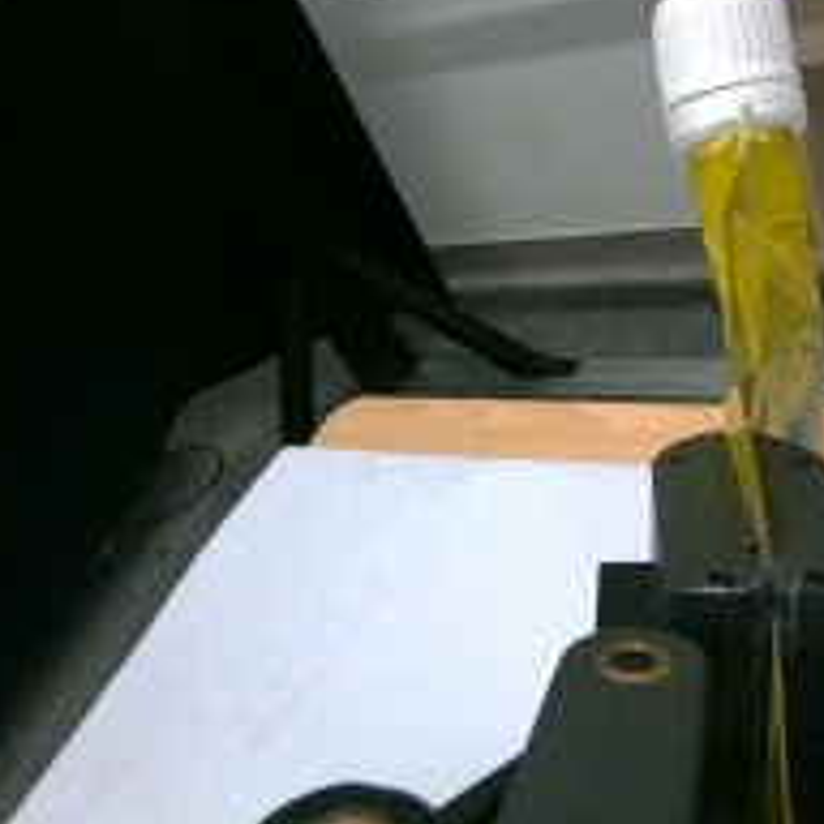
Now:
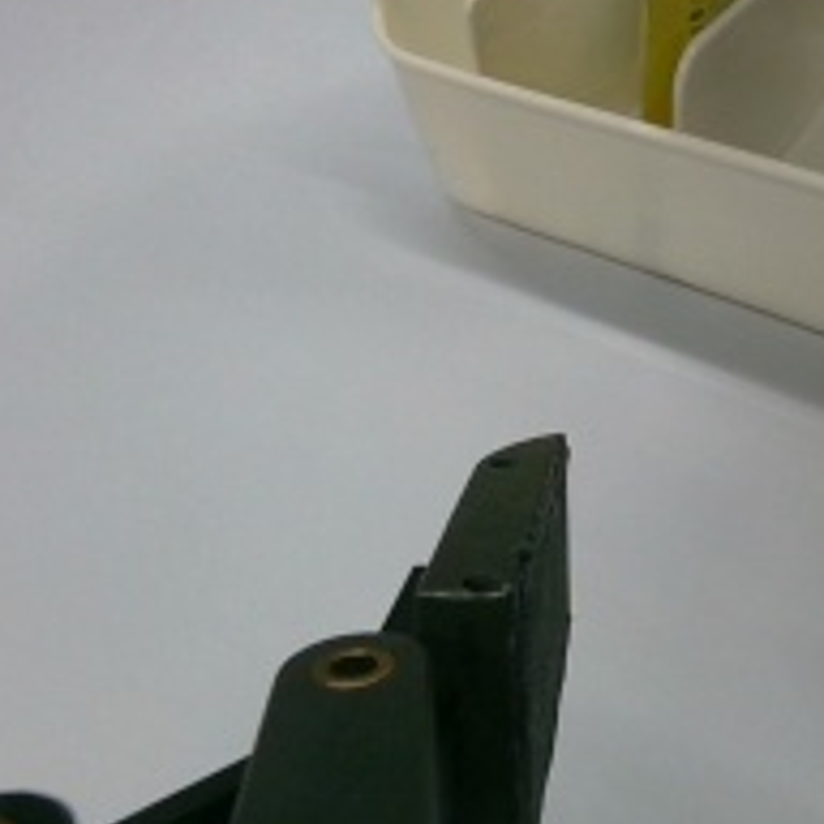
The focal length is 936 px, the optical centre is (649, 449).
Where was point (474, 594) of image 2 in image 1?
on the gripper
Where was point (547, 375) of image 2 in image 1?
out of view
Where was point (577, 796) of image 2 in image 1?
out of view
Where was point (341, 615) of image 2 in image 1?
out of view
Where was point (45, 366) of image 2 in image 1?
out of view
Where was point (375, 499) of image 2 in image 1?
out of view
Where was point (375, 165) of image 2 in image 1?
out of view
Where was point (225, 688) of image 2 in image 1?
out of view
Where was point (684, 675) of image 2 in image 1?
out of view
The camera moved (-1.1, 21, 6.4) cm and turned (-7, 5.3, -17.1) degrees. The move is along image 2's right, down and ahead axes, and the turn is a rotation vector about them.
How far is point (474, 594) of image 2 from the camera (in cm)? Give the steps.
Same point in image 1: it moves with the camera, so can't triangulate
Depth ≈ 7.3 cm
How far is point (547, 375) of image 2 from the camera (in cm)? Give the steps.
Same point in image 1: out of view, so can't triangulate
Depth ≈ 21.8 cm
